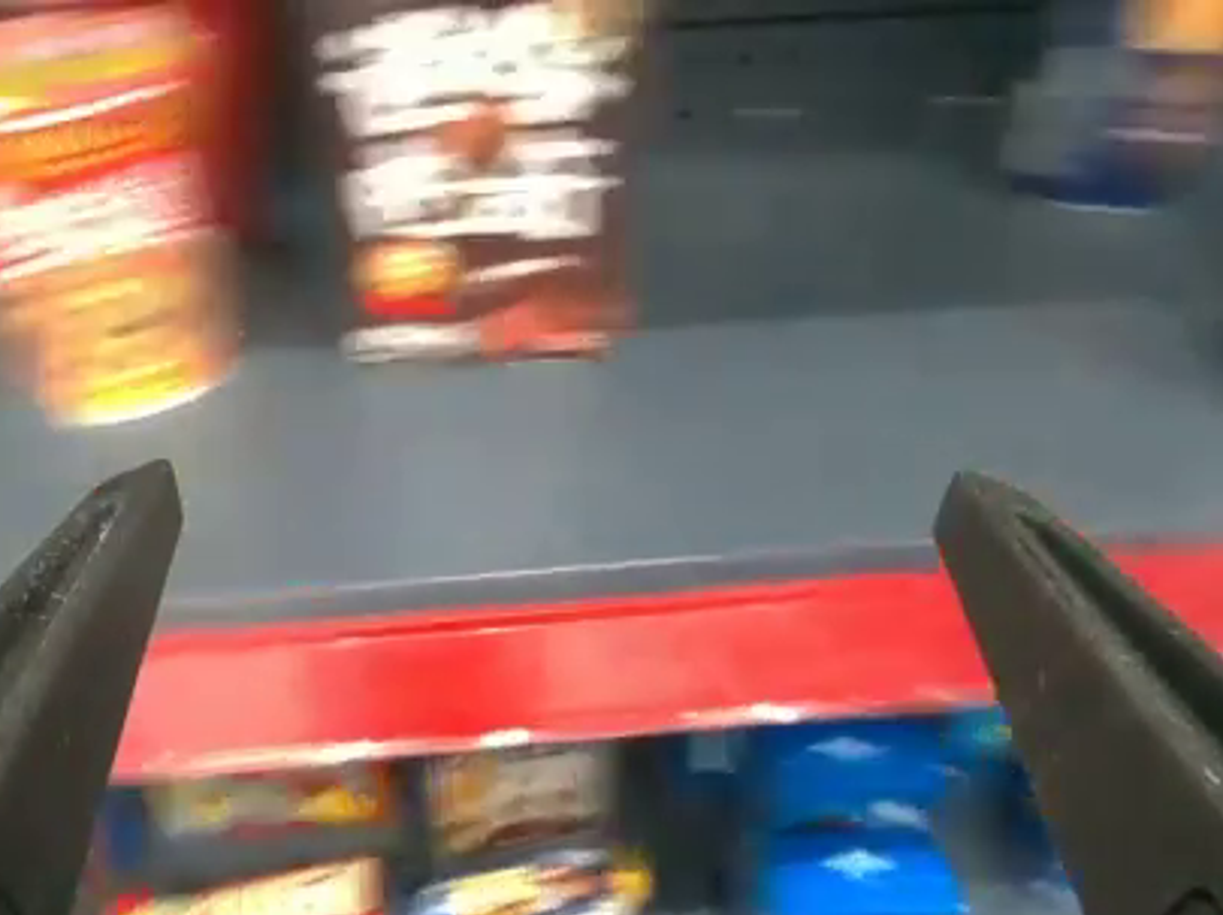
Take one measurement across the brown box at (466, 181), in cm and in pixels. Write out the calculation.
True size ≈ 8.6 cm
Endpoints: (339, 181), (623, 181)
Size in pixels = 623 − 339 = 284 px
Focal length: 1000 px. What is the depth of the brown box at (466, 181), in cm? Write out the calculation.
Distance from the camera = focal length × true size / size in pixels = 1000 × 8.6 / 284 = 30.3 cm
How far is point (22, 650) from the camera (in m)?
0.09
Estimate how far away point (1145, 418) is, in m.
0.32
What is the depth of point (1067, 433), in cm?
31.7
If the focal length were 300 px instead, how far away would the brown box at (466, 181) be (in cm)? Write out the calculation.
Distance from the camera = focal length × true size / size in pixels = 300 × 8.6 / 284 = 9.1 cm
